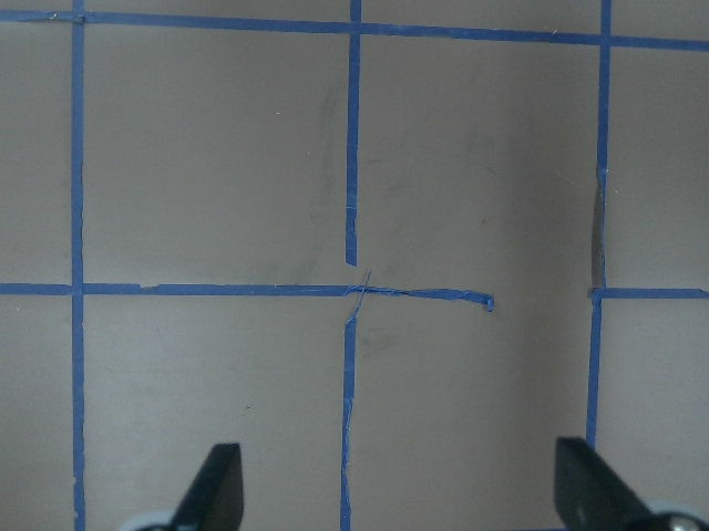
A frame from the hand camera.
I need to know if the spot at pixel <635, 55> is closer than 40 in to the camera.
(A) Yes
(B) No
A
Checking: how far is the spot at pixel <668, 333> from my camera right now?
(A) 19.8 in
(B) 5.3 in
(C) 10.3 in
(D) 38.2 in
A
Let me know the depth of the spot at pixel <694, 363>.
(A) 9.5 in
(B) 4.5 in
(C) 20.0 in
C
